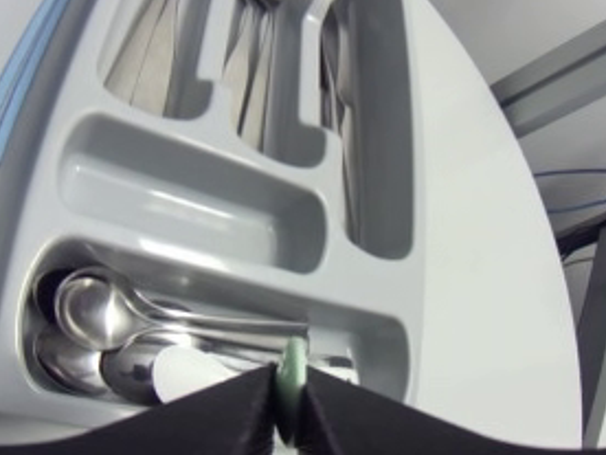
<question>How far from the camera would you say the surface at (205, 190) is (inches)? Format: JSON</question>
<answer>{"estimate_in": 9.1}</answer>
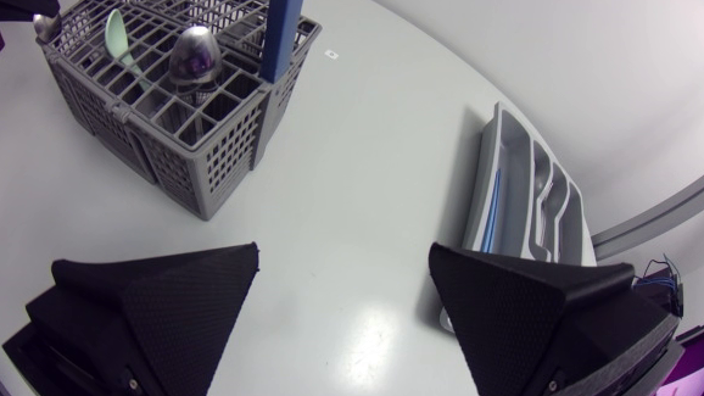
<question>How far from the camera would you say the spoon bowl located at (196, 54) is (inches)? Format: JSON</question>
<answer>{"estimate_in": 4.3}</answer>
